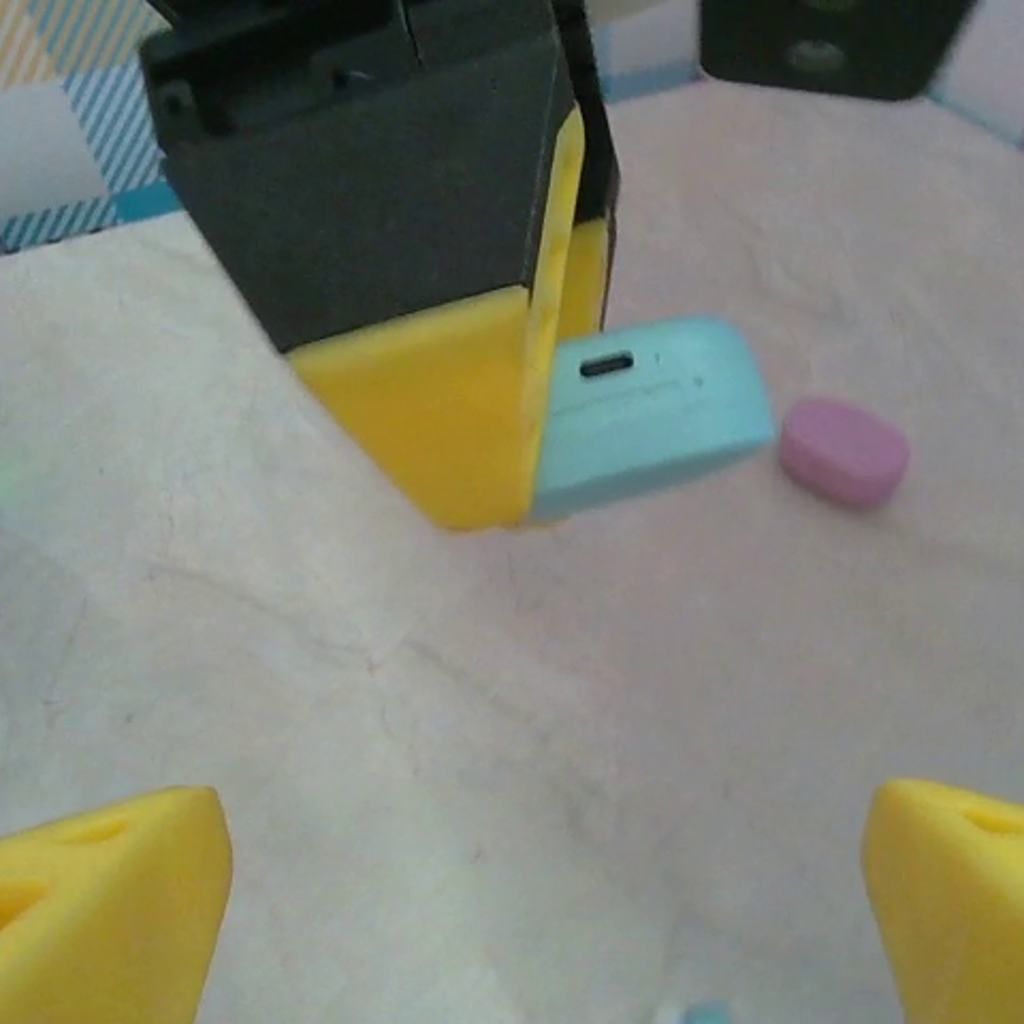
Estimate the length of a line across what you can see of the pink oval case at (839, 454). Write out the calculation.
Real size ~ 4.7 cm
Endpoints: (818, 498), (862, 410)
Size in the image = sqrt((862 - 818)**2 + (498 - 410)**2) = 98 px
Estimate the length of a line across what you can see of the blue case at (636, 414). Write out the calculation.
Real size ~ 2.6 cm
Endpoints: (613, 331), (657, 487)
Size in the image = sqrt((657 - 613)**2 + (487 - 331)**2) = 162 px
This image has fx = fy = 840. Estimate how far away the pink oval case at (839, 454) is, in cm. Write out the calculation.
Distance = focal length * real size / size in the image = 840 * 4.7 / 98 = 40.3 cm
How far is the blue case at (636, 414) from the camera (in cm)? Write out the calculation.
Distance = focal length * real size / size in the image = 840 * 2.6 / 162 = 13.5 cm
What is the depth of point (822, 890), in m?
0.278
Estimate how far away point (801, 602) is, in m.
0.354
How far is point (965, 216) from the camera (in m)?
0.547
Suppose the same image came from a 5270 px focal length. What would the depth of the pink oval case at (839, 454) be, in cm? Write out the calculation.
Distance = focal length * real size / size in the image = 5270 * 4.7 / 98 = 252.7 cm
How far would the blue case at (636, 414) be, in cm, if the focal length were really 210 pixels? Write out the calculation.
Distance = focal length * real size / size in the image = 210 * 2.6 / 162 = 3.4 cm
